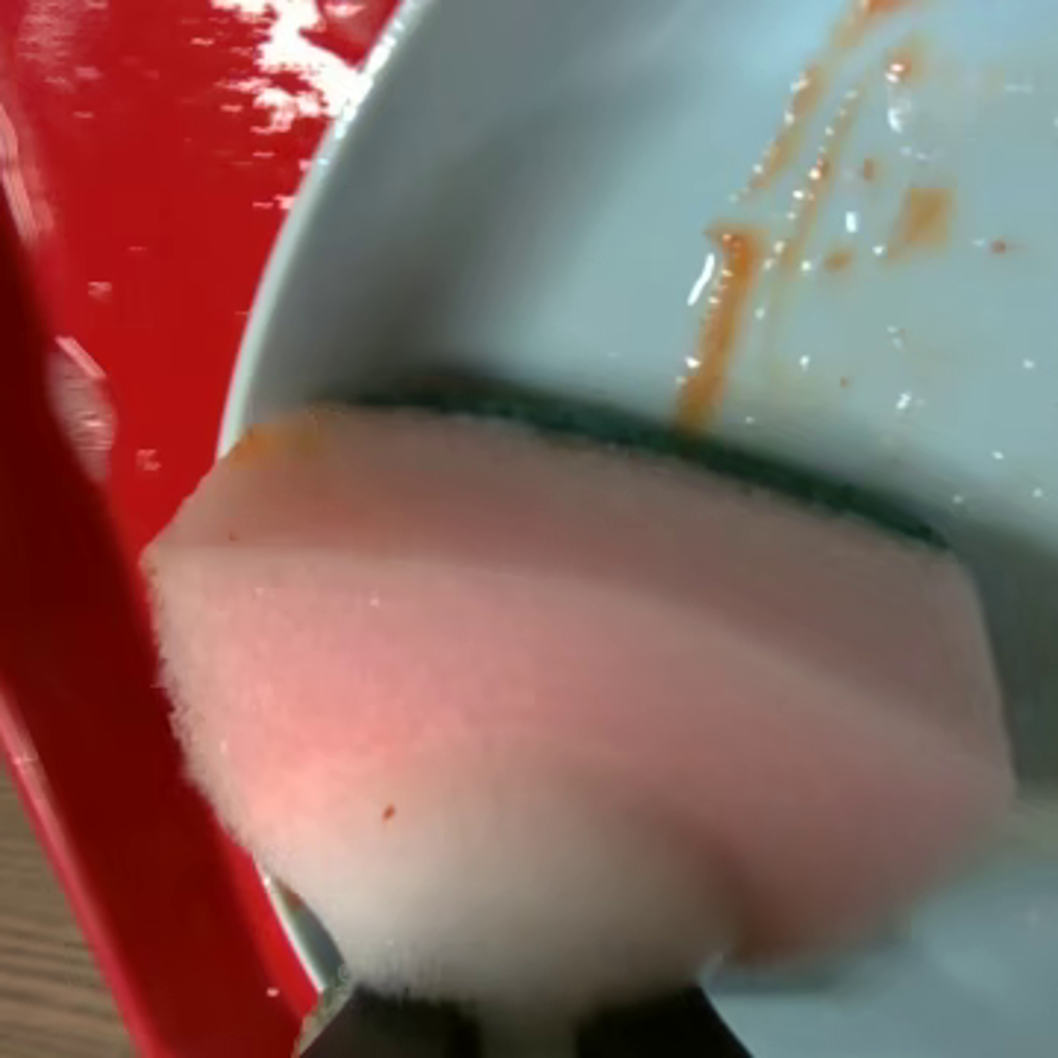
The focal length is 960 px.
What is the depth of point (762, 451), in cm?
8.2
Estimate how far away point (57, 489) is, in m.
0.108
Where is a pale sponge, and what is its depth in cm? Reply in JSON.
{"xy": [583, 689], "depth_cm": 6.9}
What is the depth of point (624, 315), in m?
0.081
